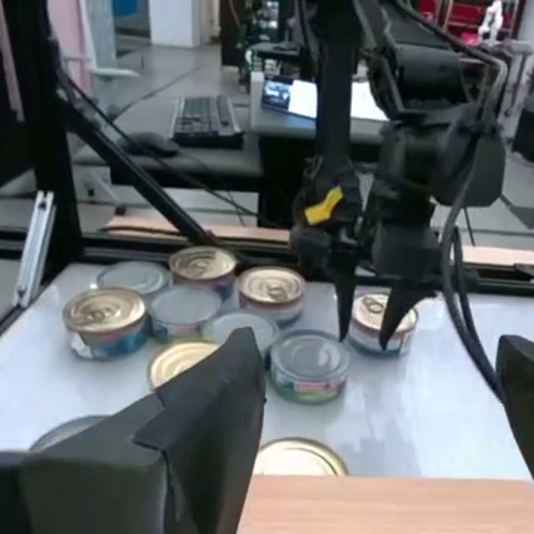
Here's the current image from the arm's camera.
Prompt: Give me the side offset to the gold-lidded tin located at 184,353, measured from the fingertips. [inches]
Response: From here, 6.6 in to the left.

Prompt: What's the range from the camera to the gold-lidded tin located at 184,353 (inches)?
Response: Somewhere near 19.0 in.

